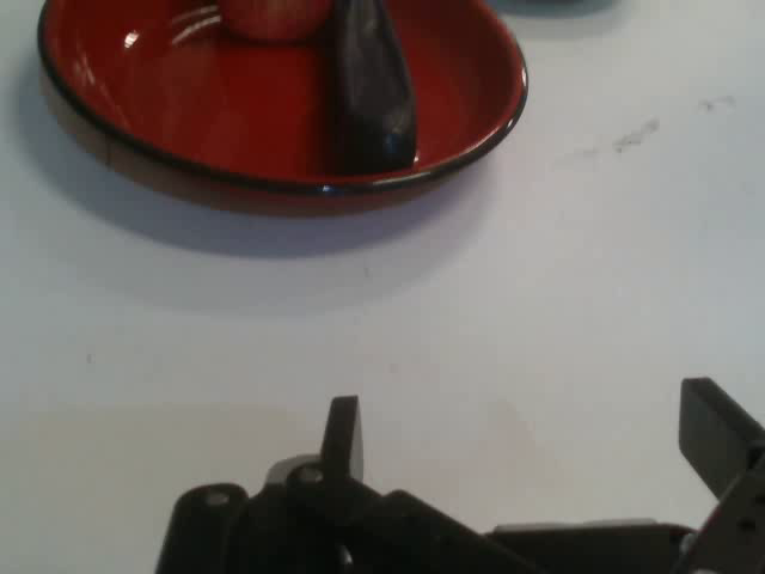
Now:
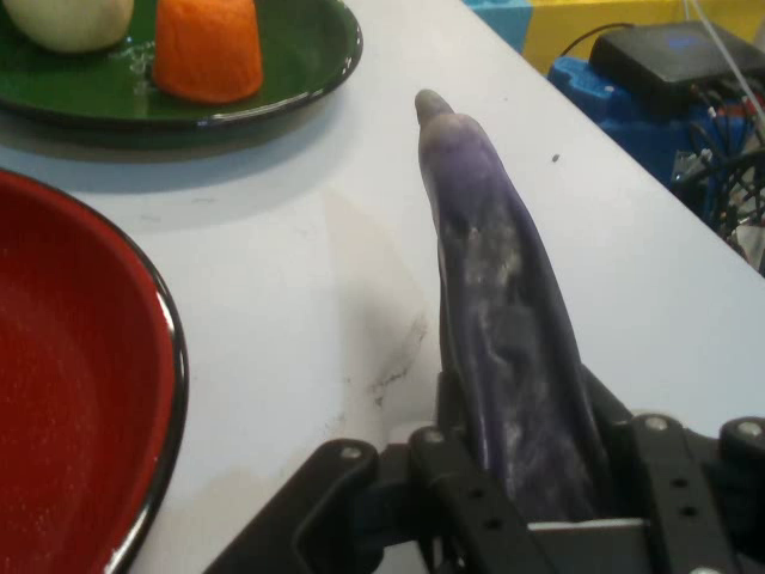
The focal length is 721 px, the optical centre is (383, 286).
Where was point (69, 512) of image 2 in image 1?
[448, 137]
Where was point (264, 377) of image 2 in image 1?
[549, 120]
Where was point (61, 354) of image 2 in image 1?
[443, 75]
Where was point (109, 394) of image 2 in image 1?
[470, 96]
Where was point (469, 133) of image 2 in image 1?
out of view
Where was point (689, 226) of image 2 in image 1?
out of view
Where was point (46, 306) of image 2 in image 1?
[436, 50]
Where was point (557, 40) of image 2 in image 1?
out of view
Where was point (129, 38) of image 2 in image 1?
out of view
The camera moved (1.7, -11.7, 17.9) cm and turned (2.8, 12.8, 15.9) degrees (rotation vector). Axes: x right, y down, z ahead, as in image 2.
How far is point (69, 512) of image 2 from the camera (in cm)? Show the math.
Same point in image 1: (448, 137)
Lens distortion: small
Without the rotation = (448, 137) rotated by (-2.8, -12.8, -15.9) degrees = (250, 182)
Shift in y = 182 − 512 = -330 px
Pixels from centre = 182 − 286 = -104 px
Depth = (focal length × move down − pixels from centre × move ahead) ÷ shift = (721 × (-11.7) − (-104) × 17.9) ÷ (-330) = (-8435.7 − (-1861.6)) ÷ (-330) = -6574.1 ÷ (-330) = 19.9 cm
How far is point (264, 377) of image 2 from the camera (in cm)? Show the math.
Same point in image 1: (549, 120)
Lens distortion: small
Without the rotation = (549, 120) rotated by (-2.8, -12.8, -15.9) degrees = (341, 143)
Shift in y = 143 − 377 = -234 px
Pixels from centre = 143 − 286 = -143 px
Depth = (focal length × move down − pixels from centre × move ahead) ÷ shift = (721 × (-11.7) − (-143) × 17.9) ÷ (-234) = (-8435.7 − (-2559.7)) ÷ (-234) = -5876 ÷ (-234) = 25.1 cm
